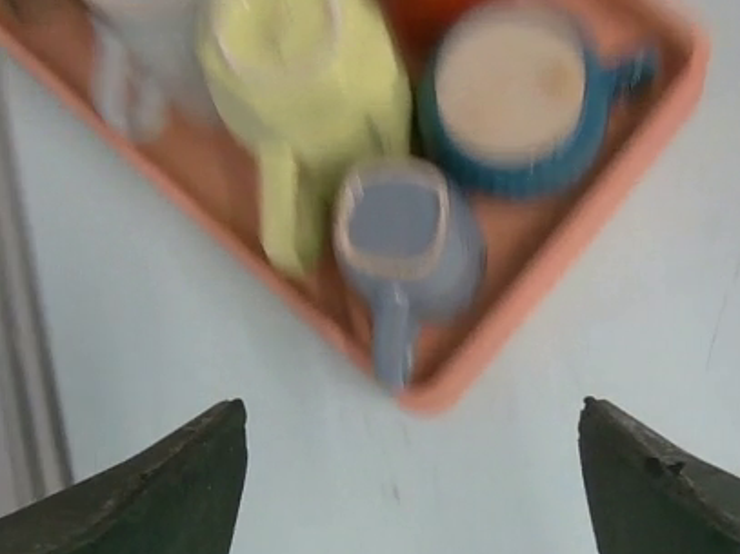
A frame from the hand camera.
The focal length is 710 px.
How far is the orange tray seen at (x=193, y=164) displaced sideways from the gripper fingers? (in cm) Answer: left by 11.5 centimetres
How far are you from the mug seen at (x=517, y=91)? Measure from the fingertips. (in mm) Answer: 191 millimetres
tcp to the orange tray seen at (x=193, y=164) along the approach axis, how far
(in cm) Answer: 22.6 centimetres
